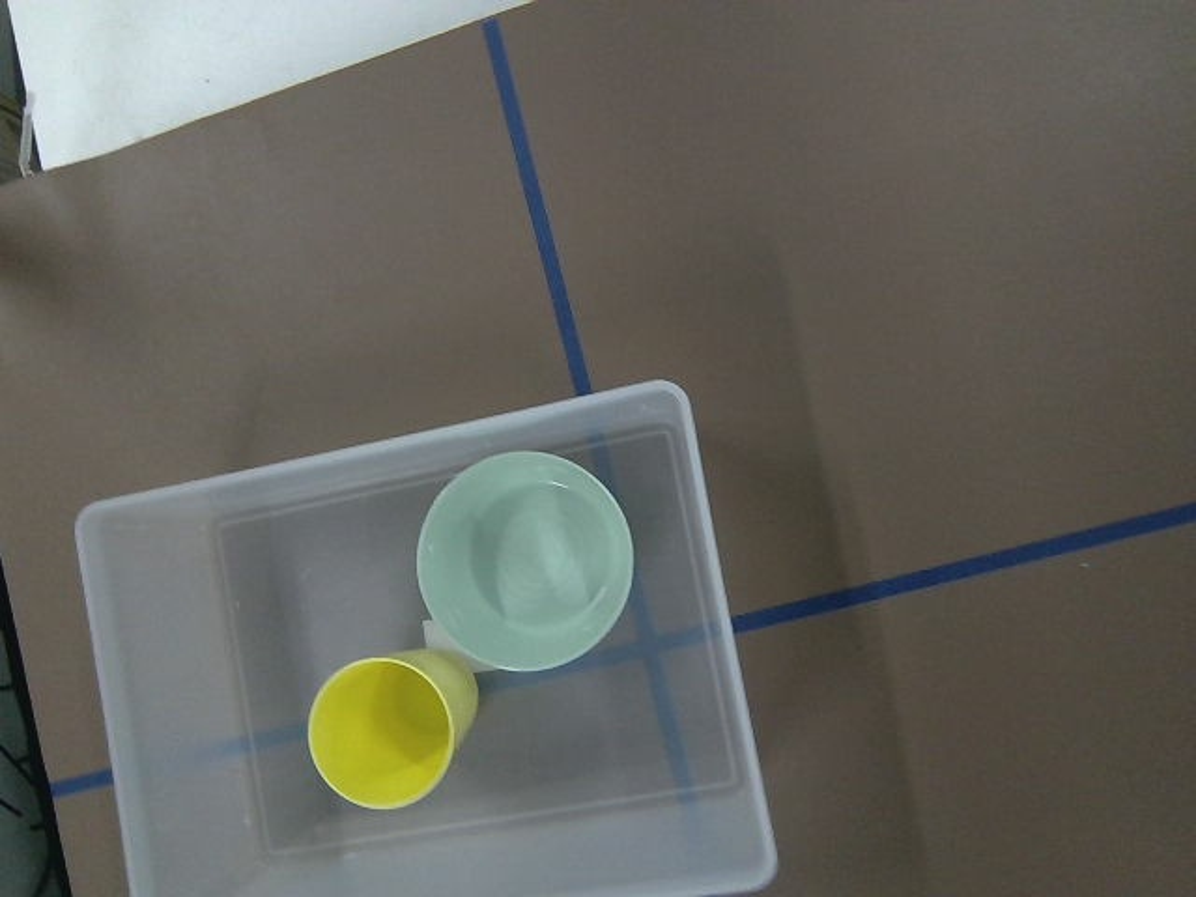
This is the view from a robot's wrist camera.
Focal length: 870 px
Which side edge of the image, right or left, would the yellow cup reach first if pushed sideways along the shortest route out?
Left

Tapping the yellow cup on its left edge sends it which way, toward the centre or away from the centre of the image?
Toward the centre

